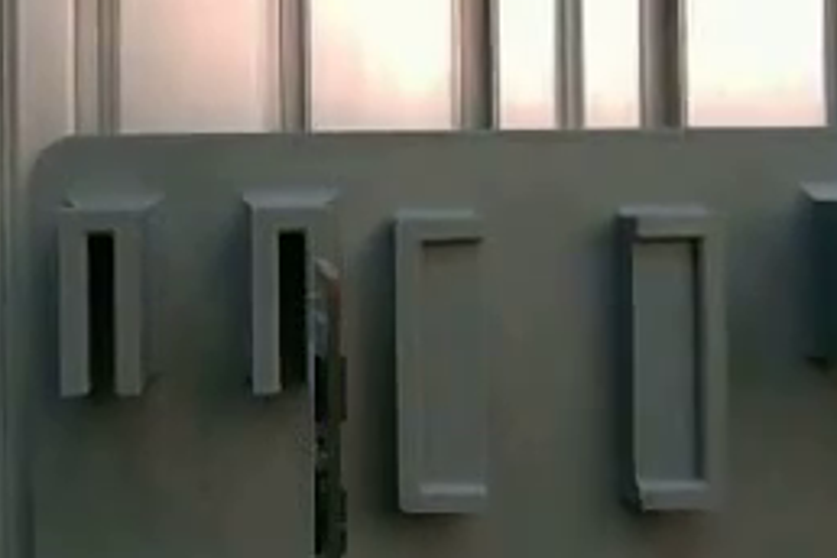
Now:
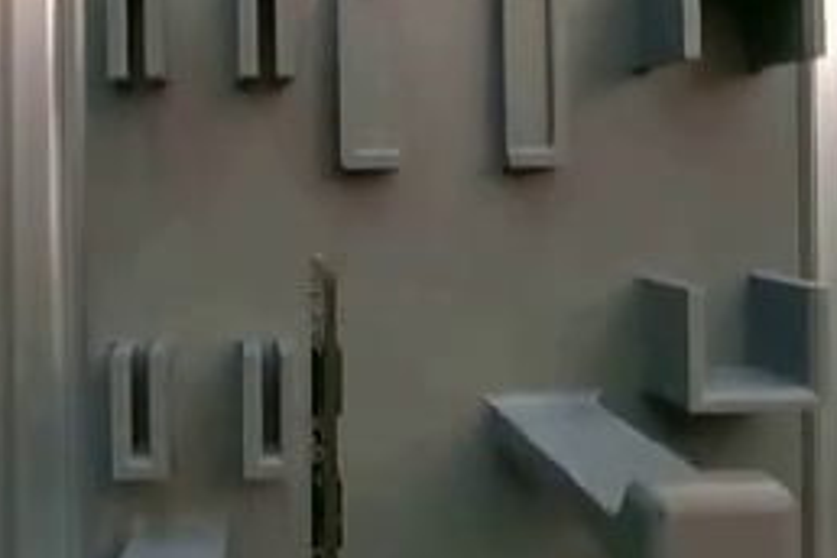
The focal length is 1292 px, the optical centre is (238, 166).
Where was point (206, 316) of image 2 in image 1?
out of view
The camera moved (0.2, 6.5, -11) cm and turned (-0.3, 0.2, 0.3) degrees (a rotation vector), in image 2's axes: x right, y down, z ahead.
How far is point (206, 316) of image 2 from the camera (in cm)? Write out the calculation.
Match in image 1: out of view, so can't triangulate
Depth ≈ 37.2 cm
